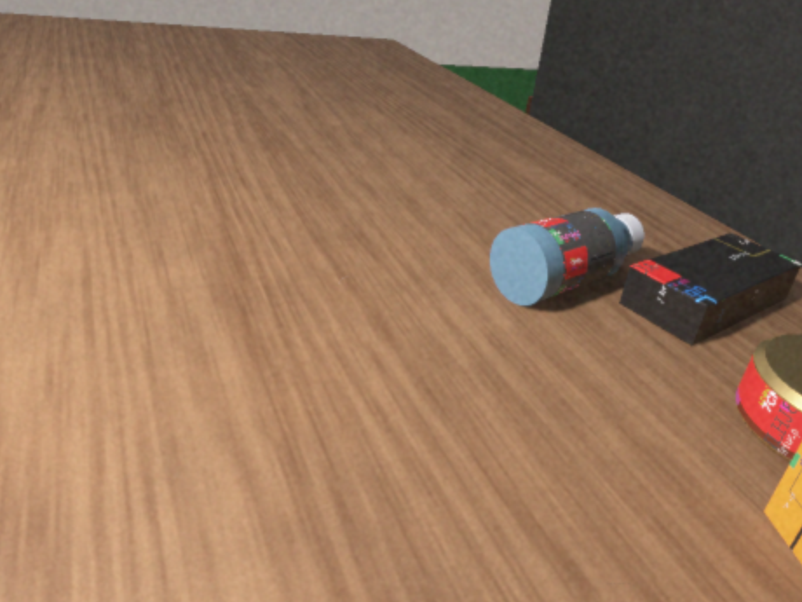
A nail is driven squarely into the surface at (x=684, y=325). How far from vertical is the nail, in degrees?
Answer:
approximately 90 degrees
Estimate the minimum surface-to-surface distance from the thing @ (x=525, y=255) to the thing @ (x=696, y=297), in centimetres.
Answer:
approximately 1.4 cm
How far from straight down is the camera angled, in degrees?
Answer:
approximately 60 degrees
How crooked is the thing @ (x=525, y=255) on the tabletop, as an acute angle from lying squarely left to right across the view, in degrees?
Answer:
approximately 37 degrees
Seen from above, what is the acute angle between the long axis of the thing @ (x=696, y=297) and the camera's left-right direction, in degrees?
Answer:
approximately 35 degrees
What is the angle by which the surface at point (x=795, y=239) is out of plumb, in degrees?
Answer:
approximately 0 degrees
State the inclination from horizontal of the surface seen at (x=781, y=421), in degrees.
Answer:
approximately 90 degrees
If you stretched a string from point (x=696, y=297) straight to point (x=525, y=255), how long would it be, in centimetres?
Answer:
approximately 10.5 cm
